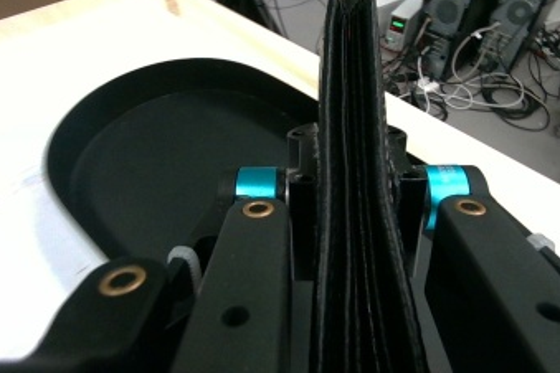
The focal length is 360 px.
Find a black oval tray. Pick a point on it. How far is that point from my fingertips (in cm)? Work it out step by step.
Where the fingertips would meet: at (343, 195), depth ≈ 11.2 cm
Black oval tray: at (190, 119), depth ≈ 26.6 cm
Forward = object depth − fingertip depth = 26.6 − 11.2 = 15.4 cm
Right of the fingertips ≈ -10.1 cm
Down from the fingertips ≈ -4.7 cm
Total distance = √(forward² + right² + down²) = √(15.4² + (-10.1)² + (-4.7)²) = 19.0 cm
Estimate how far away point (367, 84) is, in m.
0.097
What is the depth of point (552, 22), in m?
1.700
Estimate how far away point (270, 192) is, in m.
0.092
